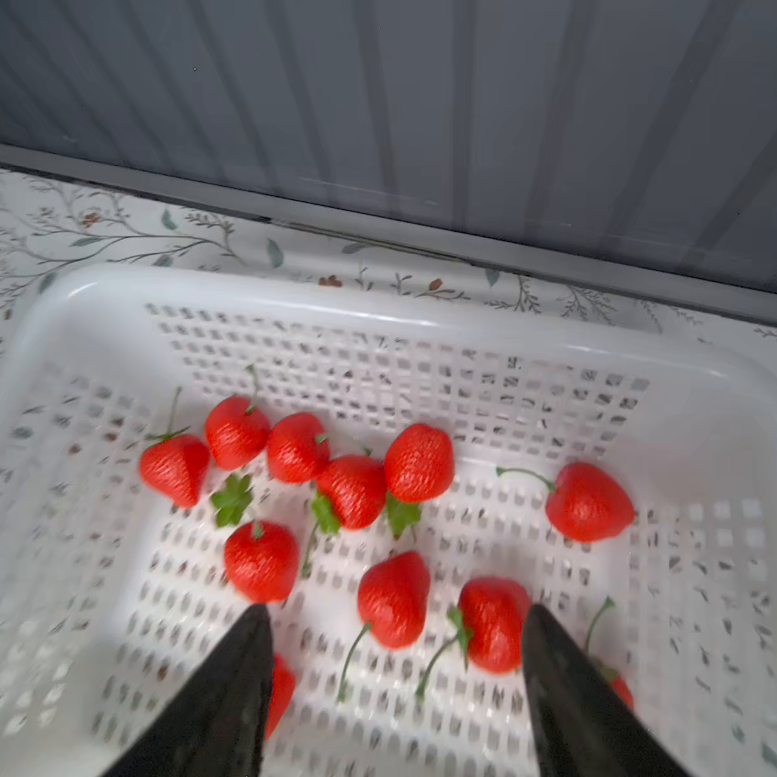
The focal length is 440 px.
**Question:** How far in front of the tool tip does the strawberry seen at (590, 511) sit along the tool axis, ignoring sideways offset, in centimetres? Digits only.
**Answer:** 10.7

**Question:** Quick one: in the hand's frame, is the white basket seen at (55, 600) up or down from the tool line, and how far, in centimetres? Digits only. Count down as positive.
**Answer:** +10.5

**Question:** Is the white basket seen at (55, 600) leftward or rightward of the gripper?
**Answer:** left

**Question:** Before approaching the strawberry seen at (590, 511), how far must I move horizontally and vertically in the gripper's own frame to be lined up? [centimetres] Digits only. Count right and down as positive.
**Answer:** [+9.4, +6.4]

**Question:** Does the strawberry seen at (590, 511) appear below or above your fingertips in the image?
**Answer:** above

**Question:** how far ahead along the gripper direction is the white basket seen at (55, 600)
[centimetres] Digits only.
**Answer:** 8.8

